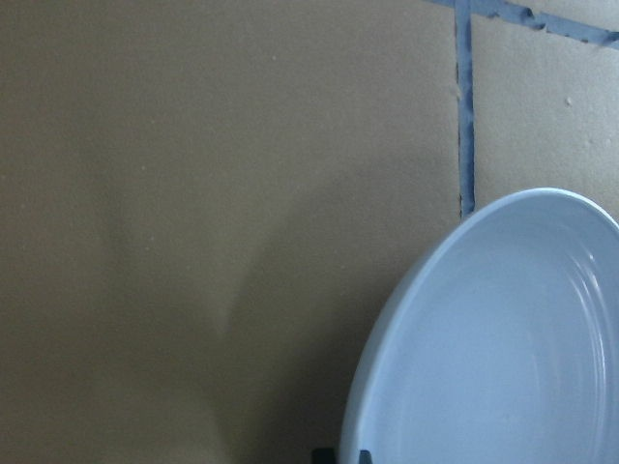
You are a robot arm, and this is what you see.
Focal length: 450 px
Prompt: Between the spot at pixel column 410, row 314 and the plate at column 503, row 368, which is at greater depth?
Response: The plate at column 503, row 368.

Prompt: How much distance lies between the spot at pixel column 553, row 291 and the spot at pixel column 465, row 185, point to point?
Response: 70mm.

